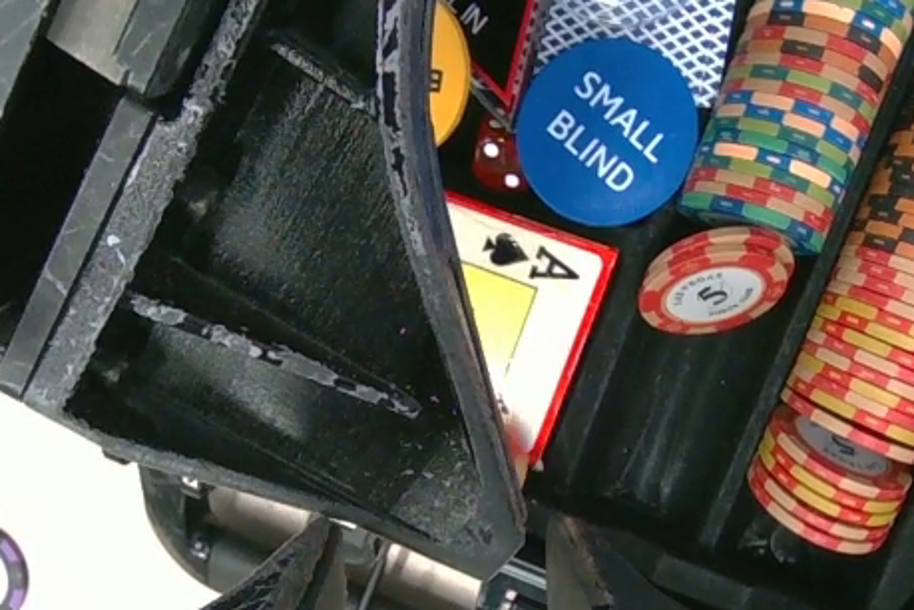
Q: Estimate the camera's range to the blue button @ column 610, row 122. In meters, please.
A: around 0.229m
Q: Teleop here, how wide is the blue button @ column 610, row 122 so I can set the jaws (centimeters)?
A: around 4.8cm
